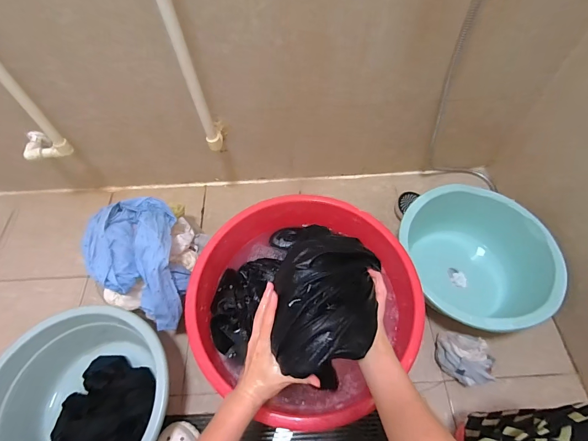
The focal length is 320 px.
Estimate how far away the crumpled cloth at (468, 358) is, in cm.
75.0
